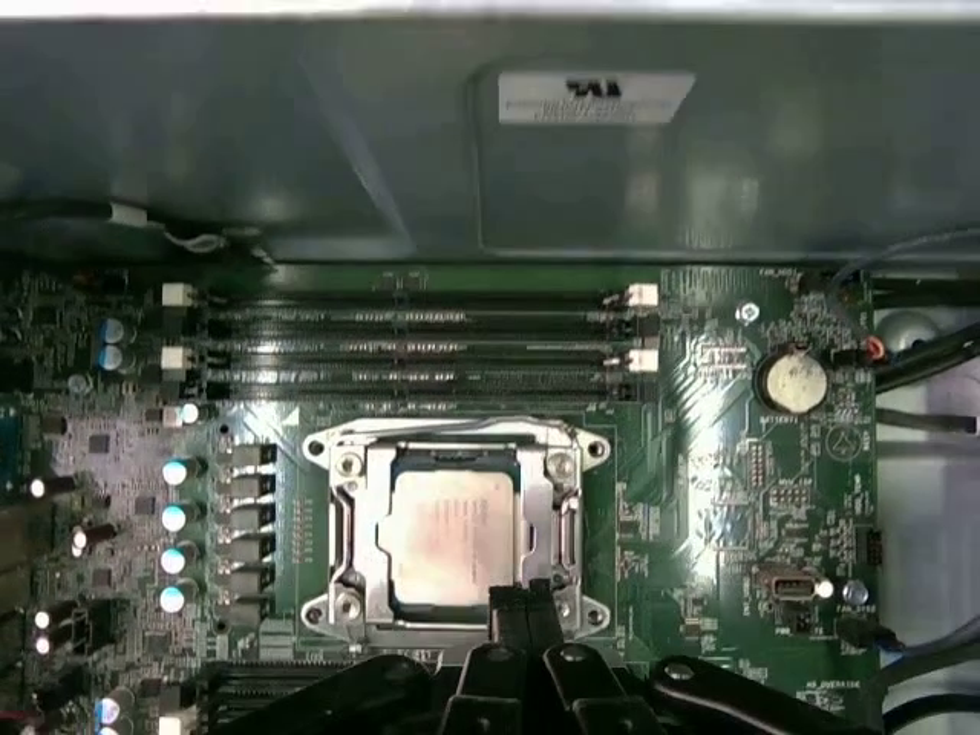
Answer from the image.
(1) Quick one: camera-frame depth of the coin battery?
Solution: approximately 0.200 meters
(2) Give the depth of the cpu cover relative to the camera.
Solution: approximately 0.199 meters
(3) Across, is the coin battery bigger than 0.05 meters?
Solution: no
